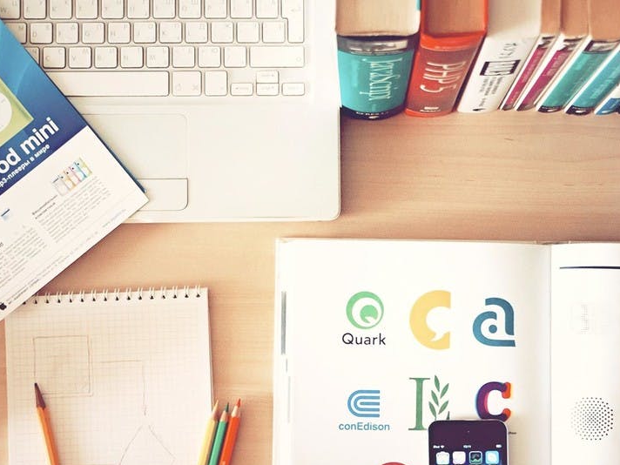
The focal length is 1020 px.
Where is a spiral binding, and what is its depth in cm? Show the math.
Position in the image: (116, 294)
Edge pixels: (24, 304), (201, 291)
Apparent size = √((201 − 24)² + (304 − 291)²) = 177 px
True size ≈ 13.3 cm
Depth = focal length × true size ÷ apparent size = 1020 × 13.3 ÷ 177 = 76.6 cm
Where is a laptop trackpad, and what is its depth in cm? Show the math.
Position in the image: (150, 153)
Edge pixels: (118, 114), (185, 205)
Apparent size = √((185 − 118)² + (205 − 114)²) = 113 px
True size ≈ 8.4 cm
Depth = focal length × true size ÷ apparent size = 1020 × 8.4 ÷ 113 = 75.8 cm
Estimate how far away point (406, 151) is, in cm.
77.9
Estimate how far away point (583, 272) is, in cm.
73.6
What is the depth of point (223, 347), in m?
0.770
